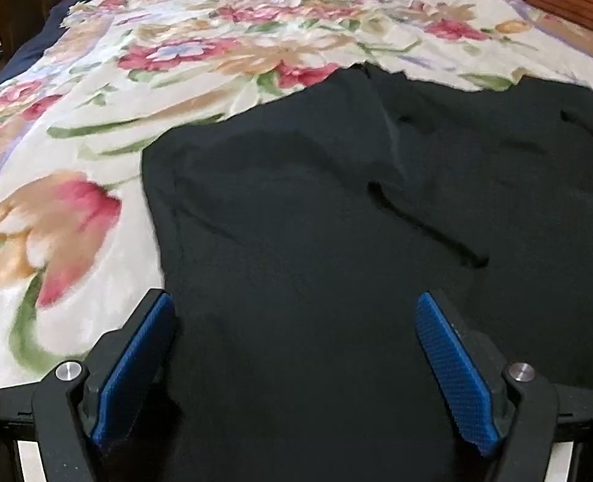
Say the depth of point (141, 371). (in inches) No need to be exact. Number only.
3
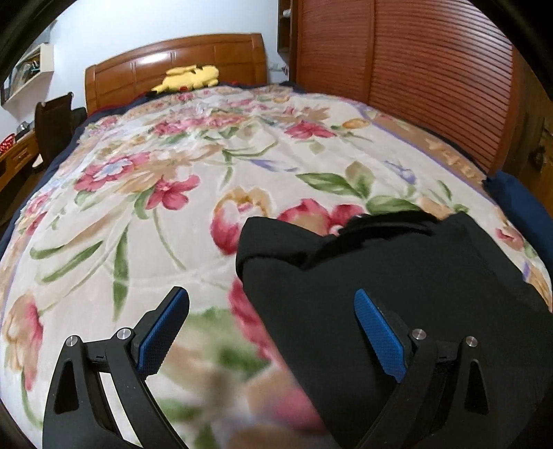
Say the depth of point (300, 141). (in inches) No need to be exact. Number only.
16
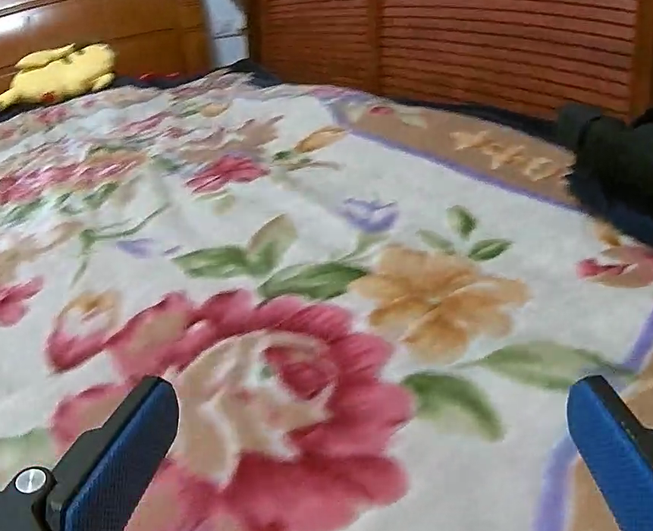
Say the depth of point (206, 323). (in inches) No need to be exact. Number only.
15
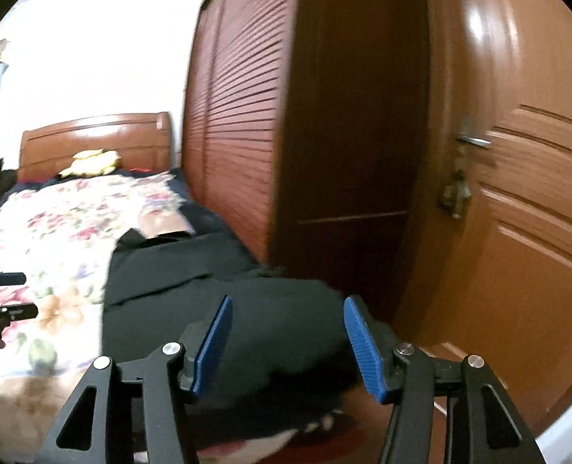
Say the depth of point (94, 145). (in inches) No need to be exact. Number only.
55
